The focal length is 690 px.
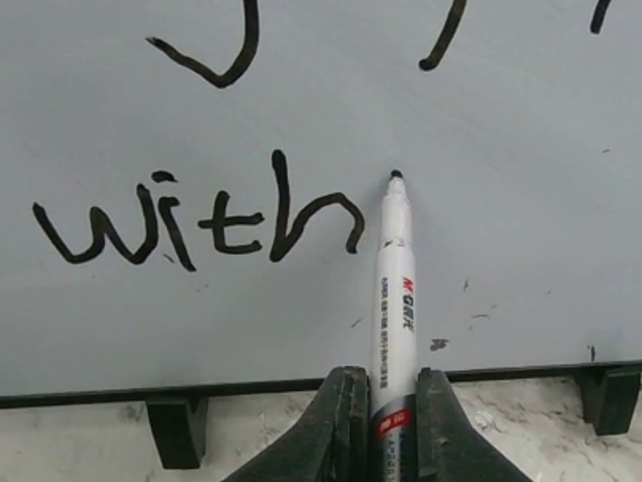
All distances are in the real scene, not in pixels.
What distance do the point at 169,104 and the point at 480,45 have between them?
0.259 feet

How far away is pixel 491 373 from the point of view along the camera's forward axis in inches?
9.59

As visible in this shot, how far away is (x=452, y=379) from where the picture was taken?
246 mm

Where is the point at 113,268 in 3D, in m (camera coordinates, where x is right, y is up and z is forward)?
(-0.060, -0.008, 0.212)

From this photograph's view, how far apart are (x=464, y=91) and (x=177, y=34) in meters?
0.071

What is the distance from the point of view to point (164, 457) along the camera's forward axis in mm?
241

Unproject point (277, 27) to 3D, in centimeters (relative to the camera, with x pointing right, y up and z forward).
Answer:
(-1.0, 5.0, 17.0)

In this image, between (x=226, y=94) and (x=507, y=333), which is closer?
(x=226, y=94)

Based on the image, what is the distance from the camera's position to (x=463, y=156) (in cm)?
19.1

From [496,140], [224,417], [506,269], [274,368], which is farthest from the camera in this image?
[224,417]

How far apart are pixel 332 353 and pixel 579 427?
0.107m

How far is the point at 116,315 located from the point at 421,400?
0.133 m

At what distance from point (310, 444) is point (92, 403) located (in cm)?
17.0

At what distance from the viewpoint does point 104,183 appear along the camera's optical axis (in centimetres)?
19.5

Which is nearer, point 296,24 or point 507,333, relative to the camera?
point 296,24

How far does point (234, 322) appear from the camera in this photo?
227 mm

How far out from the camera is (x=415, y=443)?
9.7 cm

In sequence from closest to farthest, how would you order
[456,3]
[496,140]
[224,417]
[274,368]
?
[456,3]
[496,140]
[274,368]
[224,417]

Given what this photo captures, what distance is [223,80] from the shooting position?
0.178 metres

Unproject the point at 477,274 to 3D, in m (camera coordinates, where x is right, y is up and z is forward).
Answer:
(0.050, -0.011, 0.217)

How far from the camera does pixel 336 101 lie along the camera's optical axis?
0.594 ft

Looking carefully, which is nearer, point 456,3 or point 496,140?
point 456,3

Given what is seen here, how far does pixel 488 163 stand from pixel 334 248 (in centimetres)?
5.2
